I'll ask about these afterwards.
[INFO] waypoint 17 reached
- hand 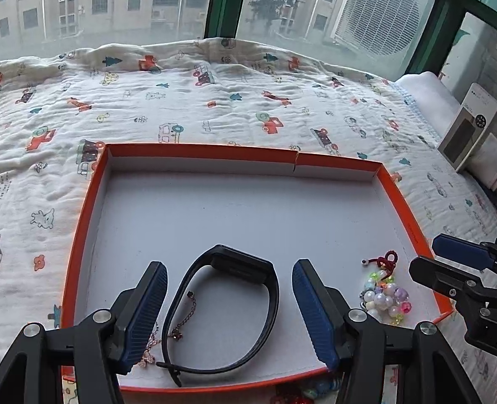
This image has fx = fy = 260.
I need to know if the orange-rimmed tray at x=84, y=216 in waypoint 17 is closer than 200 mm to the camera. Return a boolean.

True

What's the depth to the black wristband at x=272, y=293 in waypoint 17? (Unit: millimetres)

Roughly 168 mm from the viewpoint.

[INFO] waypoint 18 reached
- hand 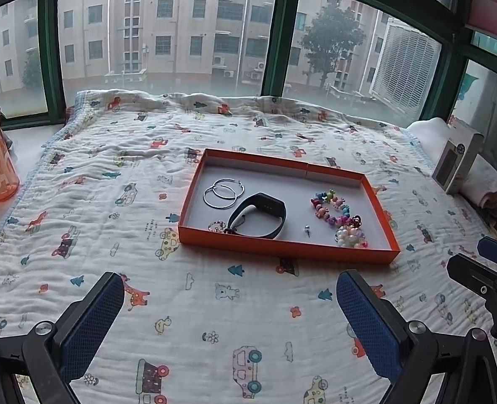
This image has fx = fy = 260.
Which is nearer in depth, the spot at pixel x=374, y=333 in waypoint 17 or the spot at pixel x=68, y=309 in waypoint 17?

The spot at pixel x=374, y=333 in waypoint 17 is nearer.

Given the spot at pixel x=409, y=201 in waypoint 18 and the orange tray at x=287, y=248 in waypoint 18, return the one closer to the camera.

Pretty sure it's the orange tray at x=287, y=248 in waypoint 18.

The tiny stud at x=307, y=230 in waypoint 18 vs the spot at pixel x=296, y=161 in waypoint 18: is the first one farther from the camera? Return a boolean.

False

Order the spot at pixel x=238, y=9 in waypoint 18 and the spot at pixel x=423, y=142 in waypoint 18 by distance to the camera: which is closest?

Pretty sure it's the spot at pixel x=238, y=9 in waypoint 18.

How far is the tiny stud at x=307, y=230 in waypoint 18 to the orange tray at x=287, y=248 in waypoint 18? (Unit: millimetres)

About 66 mm, straight-line.

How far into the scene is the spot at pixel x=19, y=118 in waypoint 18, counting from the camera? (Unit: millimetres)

It's 529 mm away.

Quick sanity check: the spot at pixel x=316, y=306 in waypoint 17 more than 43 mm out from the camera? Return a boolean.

True

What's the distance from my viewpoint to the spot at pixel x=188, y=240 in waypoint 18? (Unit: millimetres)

Maybe 308 mm.

